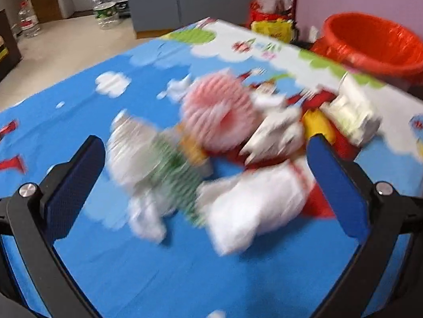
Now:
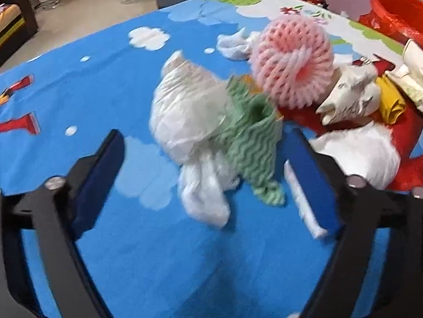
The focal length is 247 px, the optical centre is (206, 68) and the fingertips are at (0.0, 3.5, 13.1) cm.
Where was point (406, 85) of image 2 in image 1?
[342, 117]
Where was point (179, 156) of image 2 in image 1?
[127, 191]
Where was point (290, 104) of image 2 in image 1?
[216, 148]
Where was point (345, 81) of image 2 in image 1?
[265, 126]
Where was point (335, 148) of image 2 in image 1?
[240, 188]
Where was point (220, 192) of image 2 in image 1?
[157, 218]
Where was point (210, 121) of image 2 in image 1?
[146, 166]
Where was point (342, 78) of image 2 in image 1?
[263, 123]
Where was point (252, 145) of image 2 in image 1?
[176, 184]
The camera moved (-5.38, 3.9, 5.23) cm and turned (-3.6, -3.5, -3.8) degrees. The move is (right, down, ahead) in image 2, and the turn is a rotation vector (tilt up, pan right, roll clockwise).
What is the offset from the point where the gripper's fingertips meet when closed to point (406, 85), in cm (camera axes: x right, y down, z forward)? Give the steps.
Match in image 1: (342, 117)
Lens distortion: too large to triangulate
Depth: about 22.7 cm
Right of the camera: about 24.6 cm
Down from the camera: about 2.1 cm
Offset = (right, down, depth) - fingertips = (24.6, 2.1, 22.7) - (0.0, 3.5, 13.1) = (24.6, -1.4, 9.6) cm
Between the fingers? no
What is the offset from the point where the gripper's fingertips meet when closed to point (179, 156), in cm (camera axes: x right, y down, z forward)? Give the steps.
Match in image 1: (127, 191)
Lens distortion: too large to triangulate
Depth: about 17.9 cm
Right of the camera: about -2.0 cm
Down from the camera: about 6.7 cm
Offset = (right, down, depth) - fingertips = (-2.0, 6.7, 17.9) - (0.0, 3.5, 13.1) = (-2.0, 3.2, 4.8) cm
Between the fingers? no
